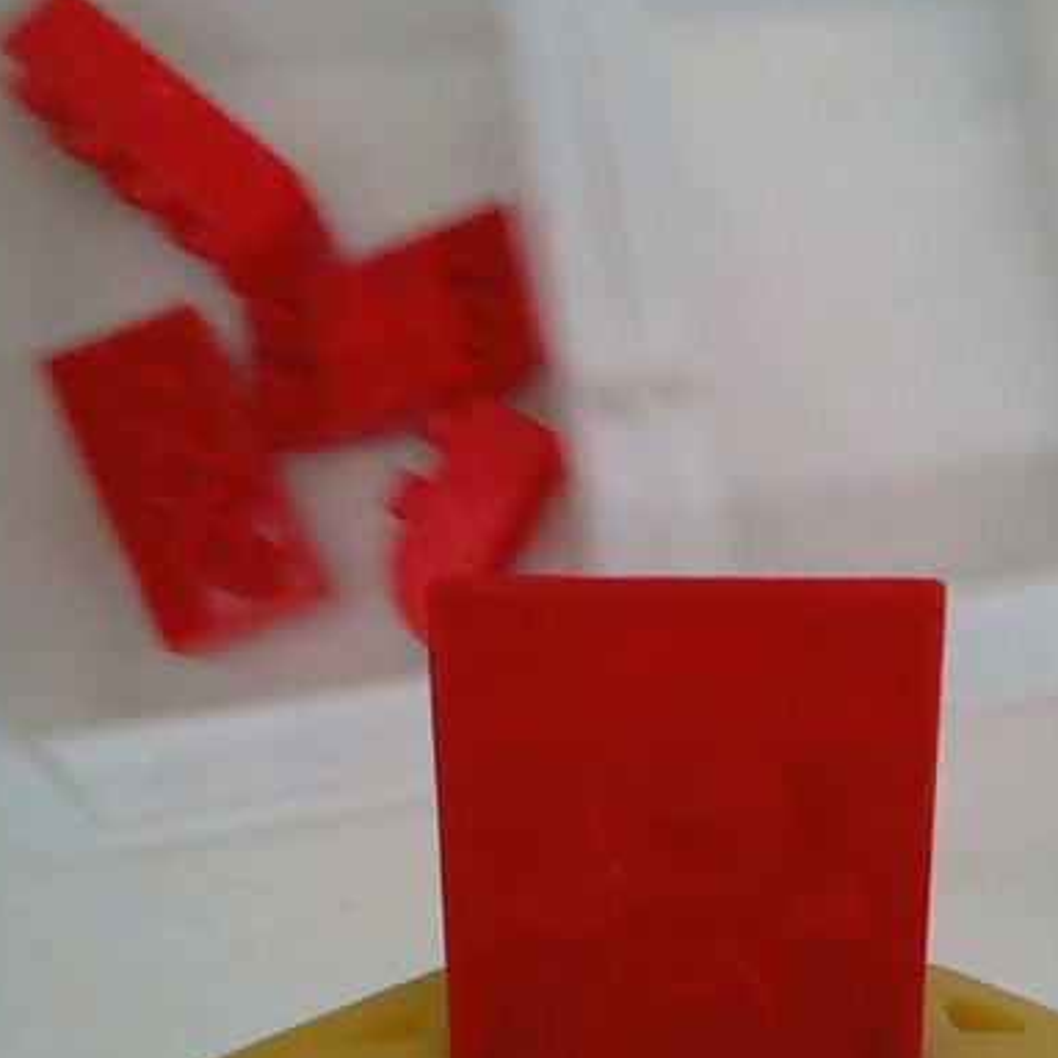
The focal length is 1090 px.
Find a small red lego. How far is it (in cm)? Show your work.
Position in the image: (465, 517)
Edge pixels: (401, 612), (515, 413)
Apparent size = √((515 − 401)² + (612 − 413)²) = 229 px
Actual size ≈ 4.3 cm
Depth = focal length × actual size ÷ apparent size = 1090 × 4.3 ÷ 229 = 20.5 cm
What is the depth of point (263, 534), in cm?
21.4
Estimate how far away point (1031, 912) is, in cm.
23.9
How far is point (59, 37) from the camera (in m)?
0.206
